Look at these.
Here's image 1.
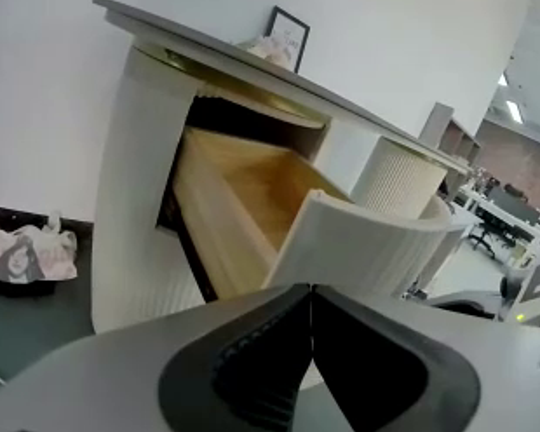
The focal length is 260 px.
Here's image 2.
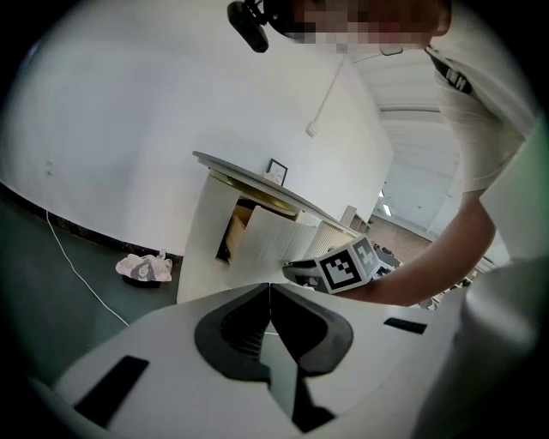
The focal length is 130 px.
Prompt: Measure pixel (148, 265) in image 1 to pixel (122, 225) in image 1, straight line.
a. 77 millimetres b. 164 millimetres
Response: a

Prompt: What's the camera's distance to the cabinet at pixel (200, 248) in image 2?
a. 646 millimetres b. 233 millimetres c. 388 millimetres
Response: c

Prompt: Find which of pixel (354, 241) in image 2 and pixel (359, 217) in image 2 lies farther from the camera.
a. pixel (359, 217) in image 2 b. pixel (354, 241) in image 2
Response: a

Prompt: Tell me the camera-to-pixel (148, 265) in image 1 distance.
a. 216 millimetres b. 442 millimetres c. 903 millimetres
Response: b

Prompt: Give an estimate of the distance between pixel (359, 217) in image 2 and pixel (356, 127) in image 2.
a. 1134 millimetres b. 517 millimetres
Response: a

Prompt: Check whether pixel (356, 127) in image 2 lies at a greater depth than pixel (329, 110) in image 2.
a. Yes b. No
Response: a

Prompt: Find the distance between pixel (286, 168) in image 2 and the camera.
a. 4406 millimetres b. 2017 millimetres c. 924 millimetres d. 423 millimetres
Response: c

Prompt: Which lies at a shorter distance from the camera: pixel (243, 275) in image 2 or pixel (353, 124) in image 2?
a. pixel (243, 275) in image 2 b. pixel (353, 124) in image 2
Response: a

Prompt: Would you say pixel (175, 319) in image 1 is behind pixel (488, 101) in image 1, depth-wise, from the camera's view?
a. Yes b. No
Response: b

